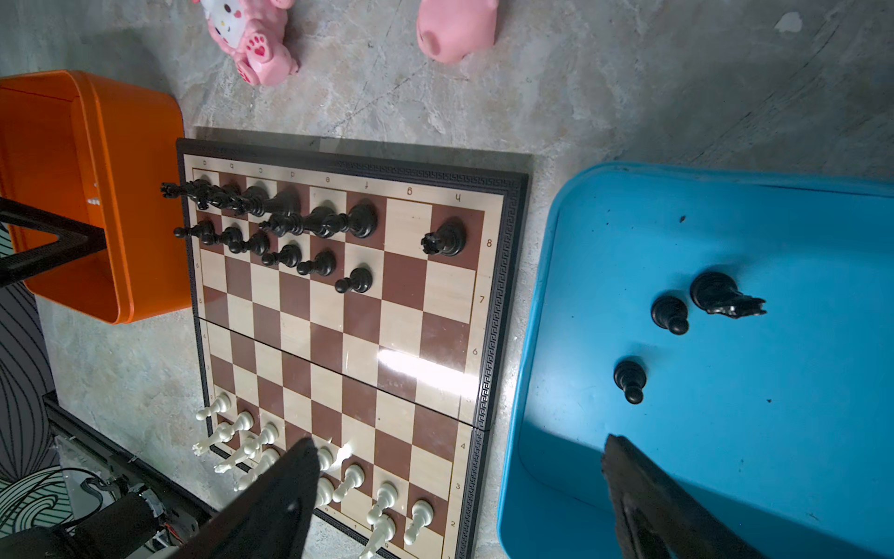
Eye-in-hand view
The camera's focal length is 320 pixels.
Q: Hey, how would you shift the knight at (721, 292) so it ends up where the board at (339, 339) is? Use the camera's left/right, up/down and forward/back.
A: Left 20.0 cm, down 3.6 cm, forward 9.2 cm.
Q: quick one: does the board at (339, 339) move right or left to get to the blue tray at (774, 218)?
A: Right.
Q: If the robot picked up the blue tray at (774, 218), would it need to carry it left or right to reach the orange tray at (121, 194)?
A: Left.
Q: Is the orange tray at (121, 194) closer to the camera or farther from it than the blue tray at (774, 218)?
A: Farther.
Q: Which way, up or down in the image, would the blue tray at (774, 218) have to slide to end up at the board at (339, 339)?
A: Down.
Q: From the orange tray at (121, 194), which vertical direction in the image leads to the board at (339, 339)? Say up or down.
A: Down.
